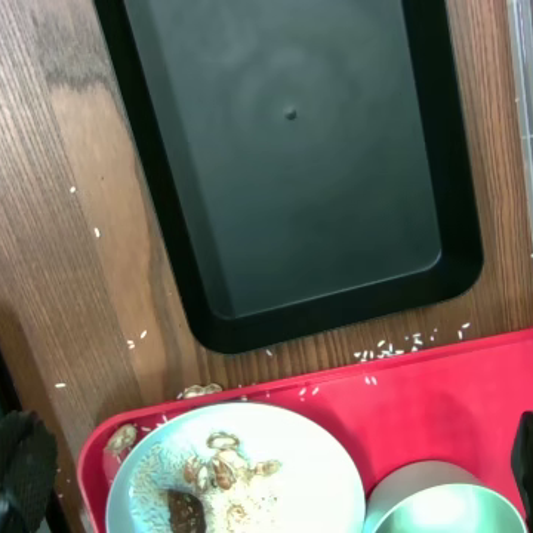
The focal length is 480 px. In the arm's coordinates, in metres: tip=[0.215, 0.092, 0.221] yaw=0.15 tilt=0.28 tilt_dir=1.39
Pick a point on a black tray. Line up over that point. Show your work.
Black tray: at (298, 163)
Spot straight below the gripper: (251, 250)
Gap right in the picture ≈ 0.032 m
Gap up in the picture ≈ 0.058 m
Picture right, in the arm's axes = (cos(yaw), sin(yaw)) = (cos(0.15), sin(0.15)) = (0.989, 0.149)
Picture up, in the arm's axes = (-sin(yaw), cos(yaw)) = (-0.149, 0.989)
Move = gap right * picture right + gap up * picture up = 0.032 * (0.989, 0.149) + 0.058 * (-0.149, 0.989) = (0.023, 0.062) m
Goal = tip + move = (0.215, 0.092) + (0.023, 0.062) = (0.238, 0.154) m
Distance to move = sqrt(0.023^2 + 0.062^2) = 0.066 m
Already lined up (within 0.02 m)? 0.066 >= 0.02, so no
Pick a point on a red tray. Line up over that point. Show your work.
Red tray: at (477, 393)
Spot straight below the gripper: (251, 250)
Gap right in the picture ≈ 0.171 m
Gap up in the picture ≈ -0.111 m
Picture right, in the arm's axes = (cos(yaw), sin(yaw)) = (cos(0.15), sin(0.15)) = (0.989, 0.149)
Picture up, in the arm's axes = (-sin(yaw), cos(yaw)) = (-0.149, 0.989)
Move = gap right * picture right + gap up * picture up = 0.171 * (0.989, 0.149) + (-0.111) * (-0.149, 0.989) = (0.186, -0.084) m
Goal = tip + move = (0.215, 0.092) + (0.186, -0.084) = (0.401, 0.008) m
Distance to move = sqrt(0.186^2 + (-0.084)^2) = 0.204 m
Already lined up (within 0.02 m)? 0.204 >= 0.02, so no
